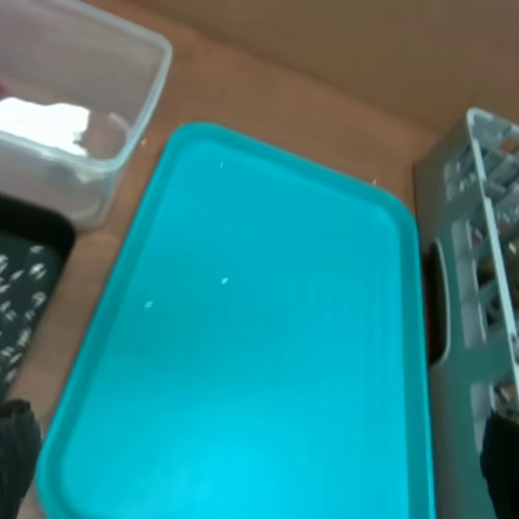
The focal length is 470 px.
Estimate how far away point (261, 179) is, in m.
0.527
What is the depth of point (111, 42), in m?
0.444
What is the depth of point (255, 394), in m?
0.389
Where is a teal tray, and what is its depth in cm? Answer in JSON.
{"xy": [242, 411], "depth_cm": 37.7}
